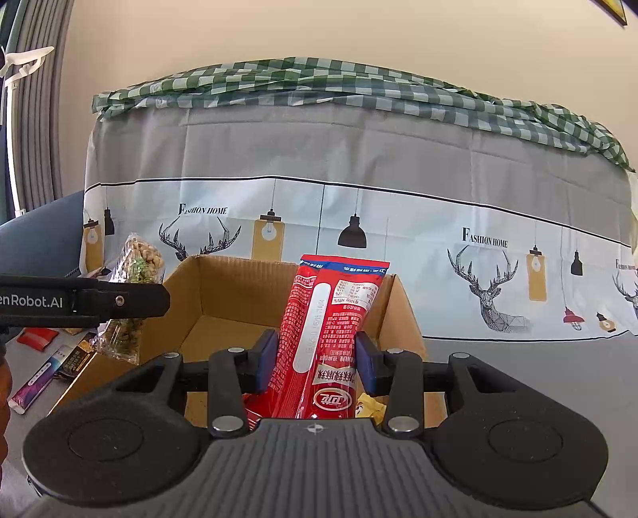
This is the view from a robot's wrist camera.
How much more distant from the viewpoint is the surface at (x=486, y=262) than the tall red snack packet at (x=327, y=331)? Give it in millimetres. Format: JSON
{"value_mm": 433}
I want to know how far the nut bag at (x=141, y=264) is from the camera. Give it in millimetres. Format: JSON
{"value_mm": 161}
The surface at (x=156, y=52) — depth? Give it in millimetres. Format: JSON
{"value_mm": 632}
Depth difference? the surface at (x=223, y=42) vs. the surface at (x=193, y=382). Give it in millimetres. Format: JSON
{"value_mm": 548}
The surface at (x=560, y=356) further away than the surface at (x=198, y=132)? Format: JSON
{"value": false}
